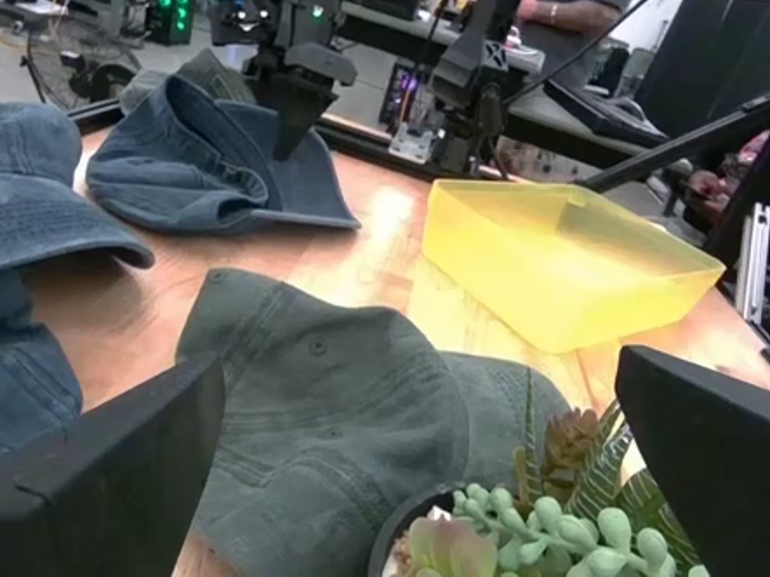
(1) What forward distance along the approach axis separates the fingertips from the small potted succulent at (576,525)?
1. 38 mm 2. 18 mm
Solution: 2.
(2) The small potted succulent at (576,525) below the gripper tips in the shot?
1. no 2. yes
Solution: 2.
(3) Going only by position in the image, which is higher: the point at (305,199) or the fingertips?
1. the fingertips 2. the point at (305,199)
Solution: 2.
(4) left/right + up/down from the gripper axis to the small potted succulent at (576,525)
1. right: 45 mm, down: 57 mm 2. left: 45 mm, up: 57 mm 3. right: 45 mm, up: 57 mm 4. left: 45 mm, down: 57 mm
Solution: 1.
